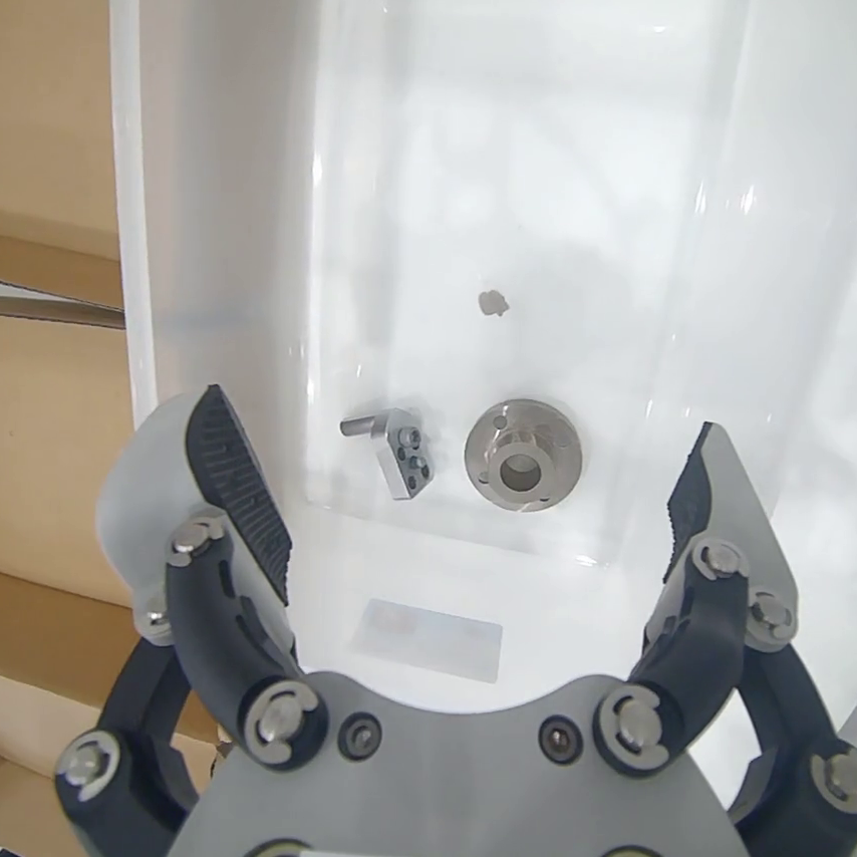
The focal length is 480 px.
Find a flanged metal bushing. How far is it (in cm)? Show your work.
Pixel: (522, 455)
Edges: (465, 455), (581, 455)
Span in pixels = 581 - 465 = 116 px
Physical span ≈ 5.2 cm
Depth = focal length · physical span / span in pixels = 480 · 5.2 / 116 = 21.5 cm
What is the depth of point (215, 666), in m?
0.070
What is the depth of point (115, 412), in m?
0.256
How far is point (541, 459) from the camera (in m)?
0.207
